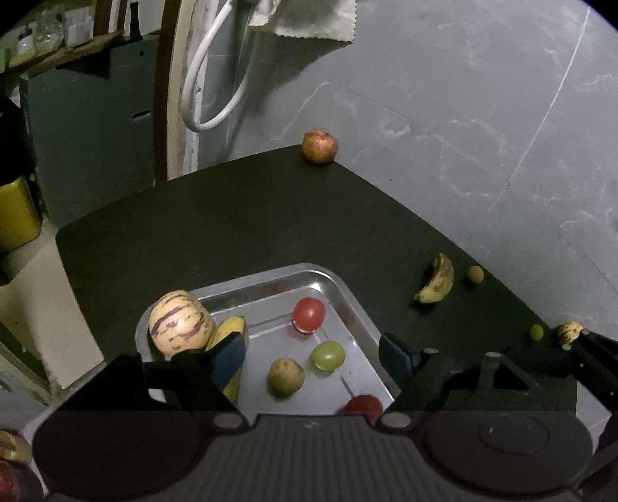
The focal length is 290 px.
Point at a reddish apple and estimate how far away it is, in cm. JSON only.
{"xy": [320, 147], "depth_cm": 46.0}
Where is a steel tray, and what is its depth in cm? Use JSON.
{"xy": [348, 294], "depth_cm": 28.8}
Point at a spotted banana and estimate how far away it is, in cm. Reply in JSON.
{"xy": [437, 280], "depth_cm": 32.2}
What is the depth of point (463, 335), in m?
0.314
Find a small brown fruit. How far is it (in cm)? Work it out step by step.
Position in the image: (286, 377)
Edges: (271, 364), (299, 389)
Apparent size = sqrt((299 - 271)**2 + (389 - 364)**2) = 38 px
Actual size ~ 2.8 cm
Depth = focal length * actual size / apparent size = 290 * 2.8 / 38 = 21.4 cm
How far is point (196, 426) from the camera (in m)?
0.055
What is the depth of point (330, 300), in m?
0.291
